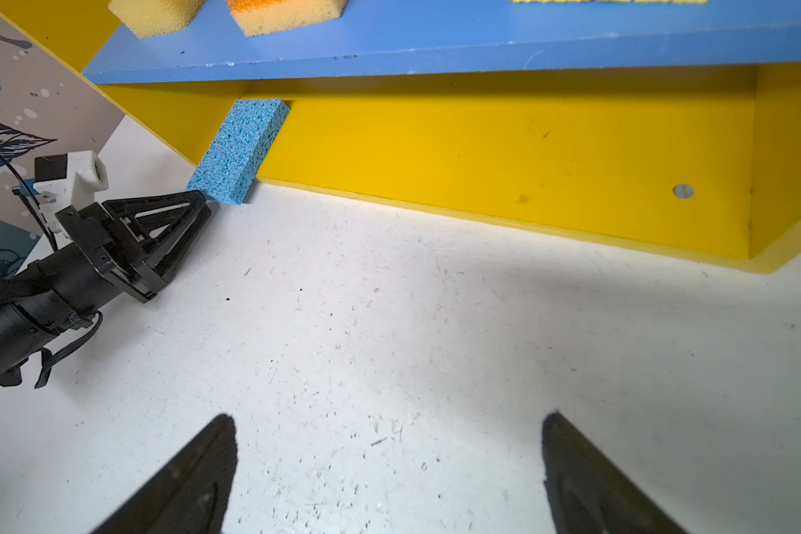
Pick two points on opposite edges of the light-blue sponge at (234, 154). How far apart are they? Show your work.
Actual size ≈ 12.1 cm
Edge pixels: (211, 199), (263, 100)
Apparent size = √((263 − 211)² + (199 − 100)²) = 112 px
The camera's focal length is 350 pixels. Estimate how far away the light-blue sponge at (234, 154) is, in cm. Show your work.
Depth = focal length × actual size / apparent size = 350 × 12.1 / 112 = 37.8 cm
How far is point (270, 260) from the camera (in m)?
0.326
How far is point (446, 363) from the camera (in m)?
0.229
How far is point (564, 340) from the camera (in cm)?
20.9
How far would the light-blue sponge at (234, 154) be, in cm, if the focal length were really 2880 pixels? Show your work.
Depth = focal length × actual size / apparent size = 2880 × 12.1 / 112 = 311.1 cm
